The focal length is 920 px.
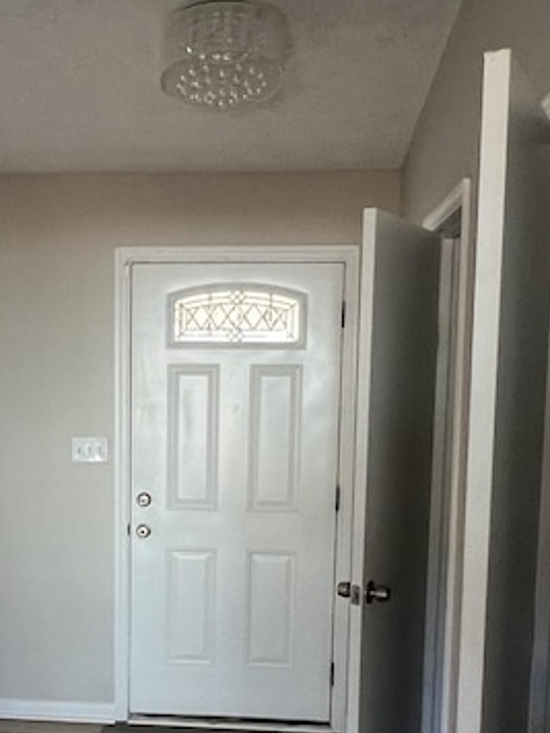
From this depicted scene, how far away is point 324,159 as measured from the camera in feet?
12.9

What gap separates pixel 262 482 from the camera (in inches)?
155

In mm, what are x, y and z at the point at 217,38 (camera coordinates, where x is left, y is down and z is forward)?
(183, -919, 2847)

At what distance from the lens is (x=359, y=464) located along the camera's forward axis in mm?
2666

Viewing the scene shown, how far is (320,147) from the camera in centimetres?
383

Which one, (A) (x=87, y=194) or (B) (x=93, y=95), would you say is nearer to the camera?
(B) (x=93, y=95)

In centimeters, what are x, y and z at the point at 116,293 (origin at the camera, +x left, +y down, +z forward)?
(69, -30, 399)

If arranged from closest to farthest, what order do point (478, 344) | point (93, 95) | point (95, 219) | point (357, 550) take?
point (478, 344) < point (357, 550) < point (93, 95) < point (95, 219)

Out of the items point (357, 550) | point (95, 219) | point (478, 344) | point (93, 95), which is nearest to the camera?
point (478, 344)

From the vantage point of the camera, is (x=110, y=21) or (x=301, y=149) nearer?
(x=110, y=21)

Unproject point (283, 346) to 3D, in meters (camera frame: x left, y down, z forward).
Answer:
(-0.02, -0.06, 3.97)

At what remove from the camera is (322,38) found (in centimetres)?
306

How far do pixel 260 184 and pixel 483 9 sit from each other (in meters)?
1.60

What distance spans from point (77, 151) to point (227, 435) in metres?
1.30

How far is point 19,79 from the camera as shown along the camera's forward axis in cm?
327

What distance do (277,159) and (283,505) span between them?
4.61 feet

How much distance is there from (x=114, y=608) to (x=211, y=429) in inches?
35.5

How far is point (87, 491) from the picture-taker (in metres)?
3.96

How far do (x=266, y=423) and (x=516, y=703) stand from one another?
2376 mm

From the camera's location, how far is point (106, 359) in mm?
3979

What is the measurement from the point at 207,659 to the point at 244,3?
8.39ft

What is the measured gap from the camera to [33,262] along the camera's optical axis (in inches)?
158

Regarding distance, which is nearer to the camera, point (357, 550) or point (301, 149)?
point (357, 550)
